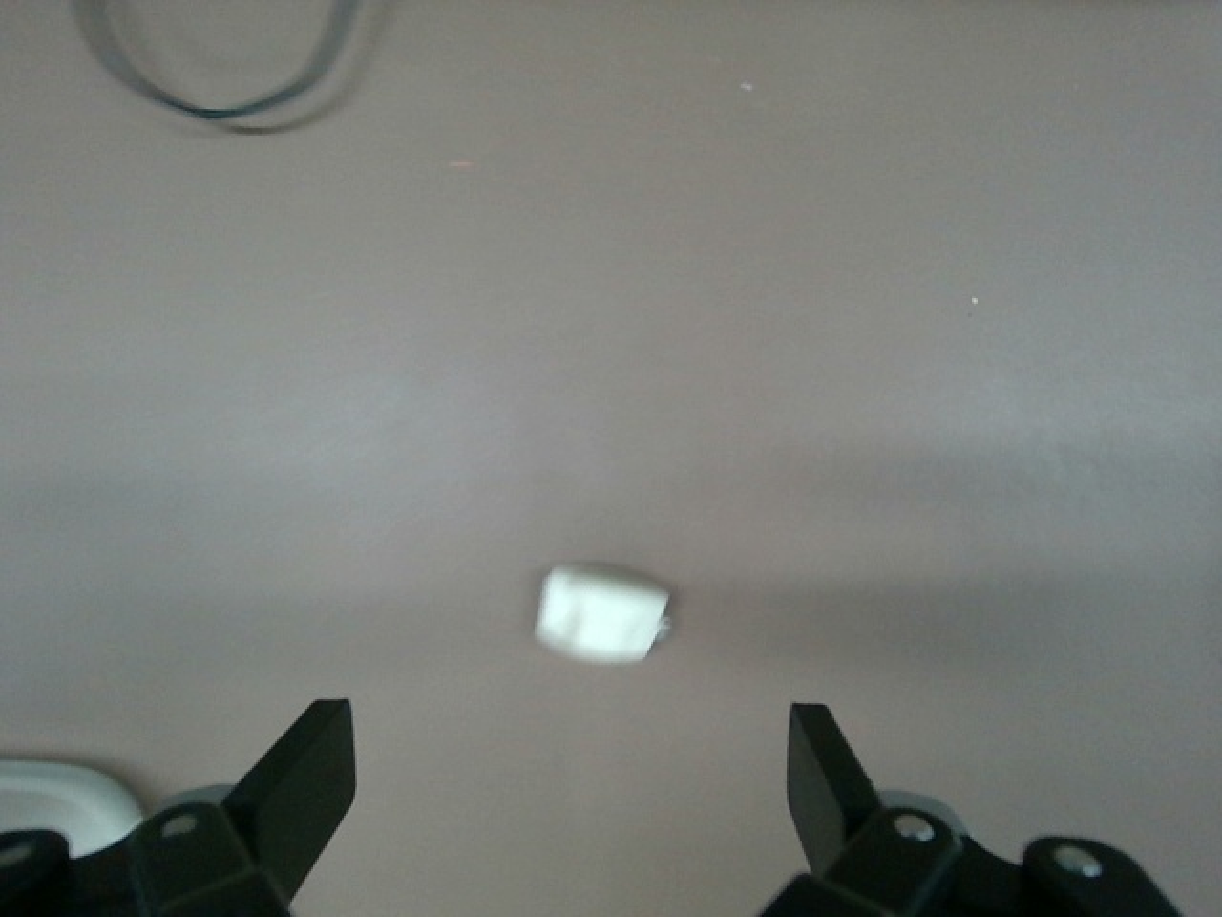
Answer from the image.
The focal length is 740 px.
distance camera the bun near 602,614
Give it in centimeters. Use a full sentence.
The bun near 602,614 is at a depth of 37.6 centimeters.
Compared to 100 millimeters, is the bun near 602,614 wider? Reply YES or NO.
NO
